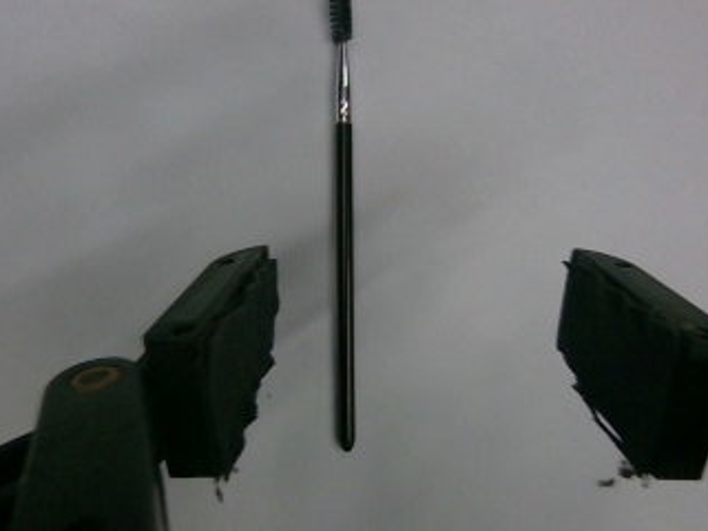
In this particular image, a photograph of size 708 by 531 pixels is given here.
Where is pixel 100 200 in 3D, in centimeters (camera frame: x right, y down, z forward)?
(-8.1, -2.1, 15.6)

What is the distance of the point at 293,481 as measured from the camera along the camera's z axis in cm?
16.2

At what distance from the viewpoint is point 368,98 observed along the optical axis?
0.566 ft

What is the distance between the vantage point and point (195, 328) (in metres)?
0.071

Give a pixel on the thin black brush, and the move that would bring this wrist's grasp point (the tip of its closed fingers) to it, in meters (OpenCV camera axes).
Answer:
(344, 255), offset (-0.018, -0.010, 0.056)

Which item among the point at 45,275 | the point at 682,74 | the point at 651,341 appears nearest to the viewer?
the point at 651,341

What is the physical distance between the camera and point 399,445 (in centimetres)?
16.8

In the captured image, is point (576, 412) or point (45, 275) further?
point (576, 412)

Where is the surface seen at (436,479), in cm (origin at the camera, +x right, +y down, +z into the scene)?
(3.0, 7.7, 17.0)

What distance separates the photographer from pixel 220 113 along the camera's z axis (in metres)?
0.164

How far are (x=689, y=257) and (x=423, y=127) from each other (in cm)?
12.5

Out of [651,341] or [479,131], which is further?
[479,131]

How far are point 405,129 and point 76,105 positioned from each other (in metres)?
0.110

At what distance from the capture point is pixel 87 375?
2.70 inches

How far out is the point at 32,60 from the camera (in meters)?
0.154

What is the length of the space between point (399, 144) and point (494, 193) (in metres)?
0.041

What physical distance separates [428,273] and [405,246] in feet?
0.042

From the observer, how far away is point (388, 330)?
170 millimetres
